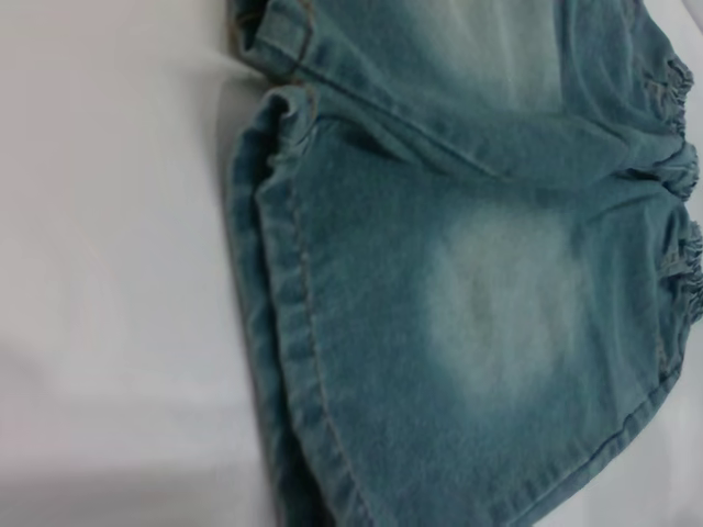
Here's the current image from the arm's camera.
Prompt: Could you estimate how much farther point column 414, row 20 is from the camera than point column 35, row 184? (in mm) A rough figure will do. Reply in plain English.
Response: Approximately 132 millimetres.

Prompt: Looking at this photo, what's the depth of point column 544, row 83? (in mm) A rough figure will do. Reply in plain English.
Response: Roughly 384 millimetres from the viewpoint.

Prompt: So how far away from us is point column 509, row 404 in this picture? (in mm) A rough figure will do. Reply in plain English.
Response: 315 millimetres or so.

Prompt: Point column 95, row 466 and point column 470, row 299: which of them is farther from the lens? Reply in plain English.
Response: Point column 470, row 299 is deeper.

Prompt: What is the distance between the camera and point column 635, row 113? (in mm) A rough figure will do. Reply in plain English.
Response: 478 millimetres.

Prompt: Say how far point column 635, row 113 is from point column 414, row 20. (in mm) A rough figure will do. Reply in plain English.
Response: Approximately 261 millimetres.

Prompt: Calculate the distance from point column 470, row 299 to point column 95, row 466. (in mm) A rough figure will do. Reply in plain English.
Response: 183 millimetres

